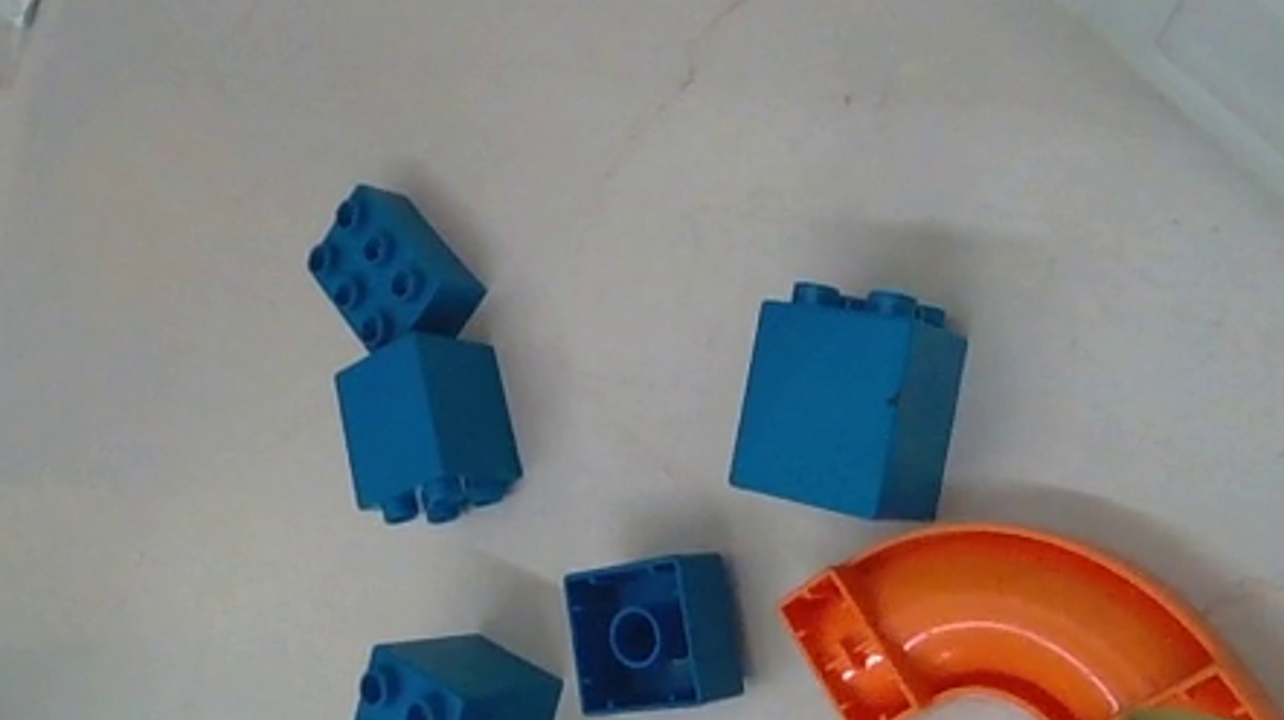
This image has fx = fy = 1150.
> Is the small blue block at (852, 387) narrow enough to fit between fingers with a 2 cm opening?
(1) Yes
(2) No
2
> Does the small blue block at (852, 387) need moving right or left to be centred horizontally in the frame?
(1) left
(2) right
1
